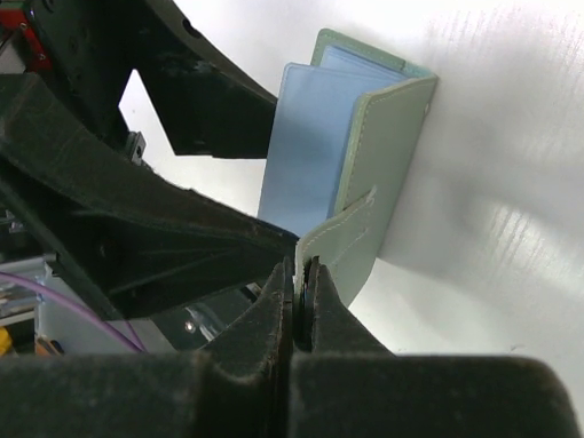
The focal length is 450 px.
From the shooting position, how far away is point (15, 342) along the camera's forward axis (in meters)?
2.405

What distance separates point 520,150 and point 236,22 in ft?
0.697

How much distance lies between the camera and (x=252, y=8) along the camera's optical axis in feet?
0.965

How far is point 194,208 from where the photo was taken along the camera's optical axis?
14.7 cm

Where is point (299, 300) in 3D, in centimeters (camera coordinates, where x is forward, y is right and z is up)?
(10.9, 0.2, -2.0)

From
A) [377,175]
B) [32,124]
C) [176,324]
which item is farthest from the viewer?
[176,324]

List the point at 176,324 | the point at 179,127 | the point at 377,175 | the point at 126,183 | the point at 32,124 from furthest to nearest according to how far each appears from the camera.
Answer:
the point at 176,324 → the point at 179,127 → the point at 377,175 → the point at 126,183 → the point at 32,124

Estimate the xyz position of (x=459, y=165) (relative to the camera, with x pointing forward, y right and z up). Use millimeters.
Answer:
(204, 78, 25)

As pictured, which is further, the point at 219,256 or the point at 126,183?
the point at 219,256

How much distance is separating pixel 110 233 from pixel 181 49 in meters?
0.078

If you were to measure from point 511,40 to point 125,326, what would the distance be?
512 millimetres

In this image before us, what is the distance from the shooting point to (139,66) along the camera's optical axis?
0.622 ft

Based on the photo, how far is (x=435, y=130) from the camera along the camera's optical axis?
8.30 inches

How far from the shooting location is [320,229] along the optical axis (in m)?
0.146

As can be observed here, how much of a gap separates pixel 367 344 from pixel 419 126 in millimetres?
154

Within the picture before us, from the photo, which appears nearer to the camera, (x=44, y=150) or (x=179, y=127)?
(x=44, y=150)

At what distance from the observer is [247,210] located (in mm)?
335

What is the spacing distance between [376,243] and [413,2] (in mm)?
119

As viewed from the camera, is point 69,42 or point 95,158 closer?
point 95,158

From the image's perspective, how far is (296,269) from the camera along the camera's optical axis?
0.132 metres

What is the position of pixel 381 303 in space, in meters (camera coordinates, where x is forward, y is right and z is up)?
(0.254, 0.051, -0.048)

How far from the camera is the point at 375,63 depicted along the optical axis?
0.227 m

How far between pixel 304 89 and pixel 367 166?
0.134ft
